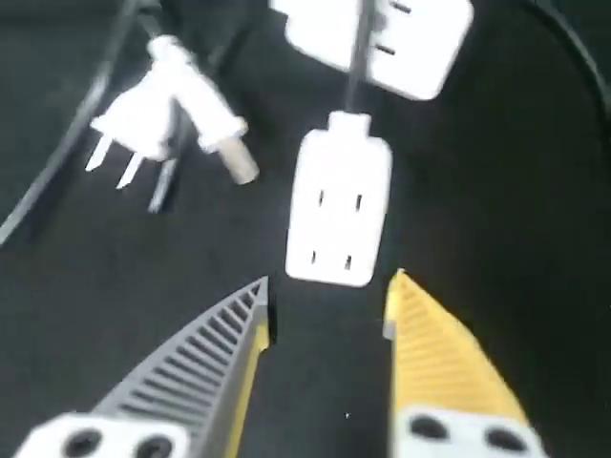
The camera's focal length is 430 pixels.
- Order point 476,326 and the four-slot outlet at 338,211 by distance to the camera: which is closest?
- The four-slot outlet at 338,211.
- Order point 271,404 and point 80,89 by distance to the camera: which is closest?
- Point 80,89.
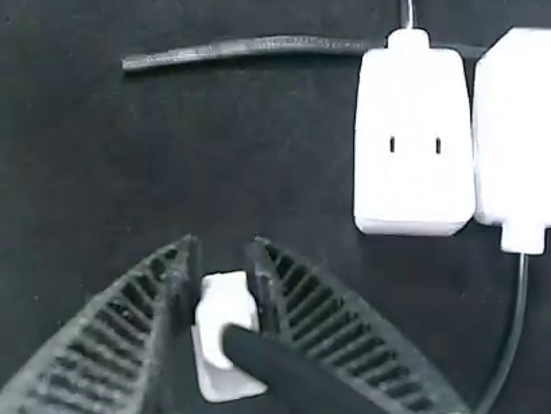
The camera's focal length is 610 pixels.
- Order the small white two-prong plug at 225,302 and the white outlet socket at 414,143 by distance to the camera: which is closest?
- The small white two-prong plug.
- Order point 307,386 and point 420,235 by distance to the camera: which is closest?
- Point 307,386.
